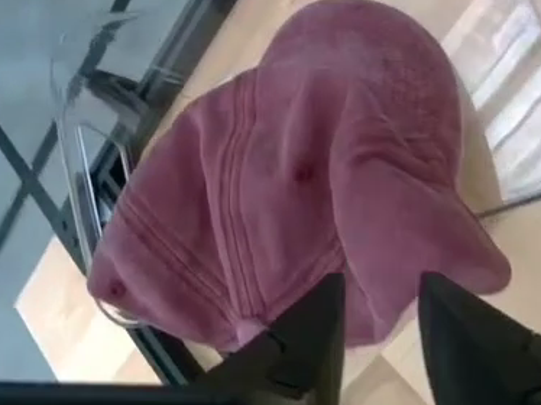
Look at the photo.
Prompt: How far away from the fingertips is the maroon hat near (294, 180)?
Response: about 0.083m

